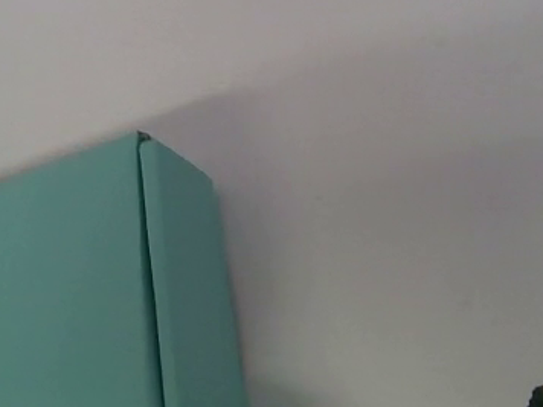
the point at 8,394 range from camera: 174 millimetres.
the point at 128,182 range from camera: 175 millimetres.
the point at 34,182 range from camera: 192 millimetres.
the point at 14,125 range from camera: 267 millimetres.
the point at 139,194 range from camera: 172 millimetres.
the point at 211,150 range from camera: 225 millimetres.
